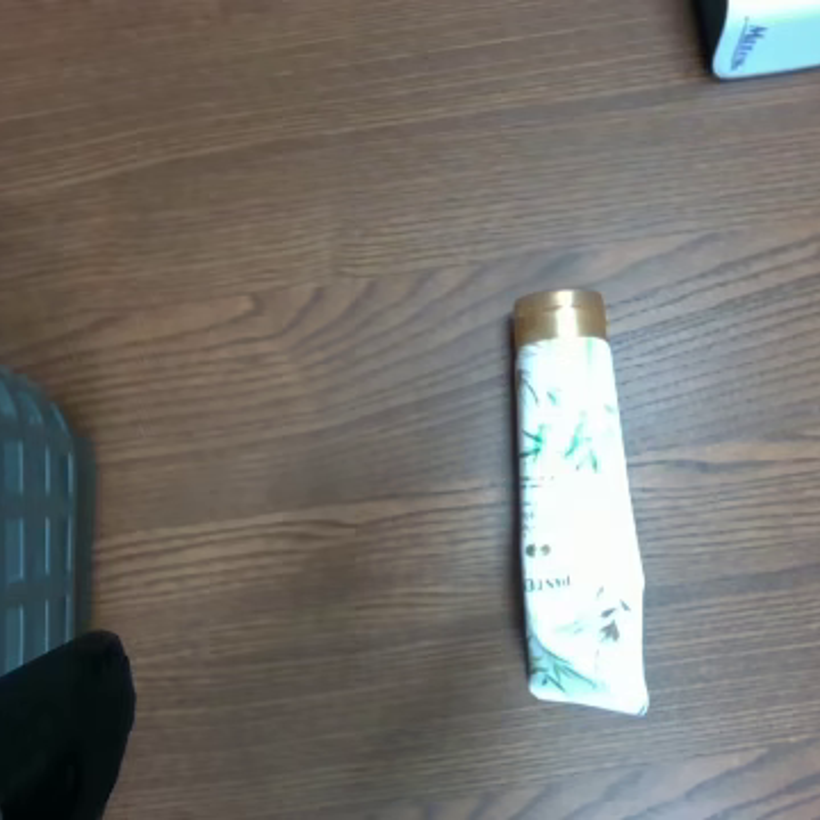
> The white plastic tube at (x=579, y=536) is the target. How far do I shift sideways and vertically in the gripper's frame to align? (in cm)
3.6 centimeters to the right, then 13.7 centimeters down.
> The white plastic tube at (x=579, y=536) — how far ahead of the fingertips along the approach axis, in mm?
222 millimeters.
